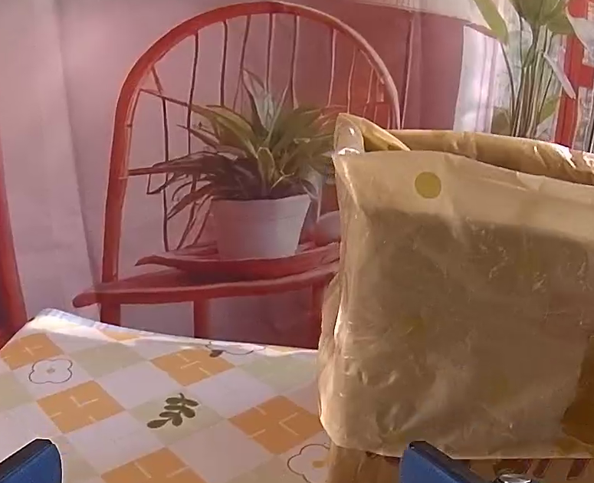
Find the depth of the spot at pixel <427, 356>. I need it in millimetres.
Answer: ~242 mm
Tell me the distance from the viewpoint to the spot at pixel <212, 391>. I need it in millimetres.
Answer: ~458 mm
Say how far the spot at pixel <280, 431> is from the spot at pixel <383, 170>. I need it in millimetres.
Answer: ~259 mm
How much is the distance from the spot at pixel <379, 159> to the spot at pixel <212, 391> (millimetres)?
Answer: ~296 mm
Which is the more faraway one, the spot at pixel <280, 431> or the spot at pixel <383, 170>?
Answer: the spot at pixel <280, 431>
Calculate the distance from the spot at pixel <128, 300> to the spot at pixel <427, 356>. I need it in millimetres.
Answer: ~542 mm
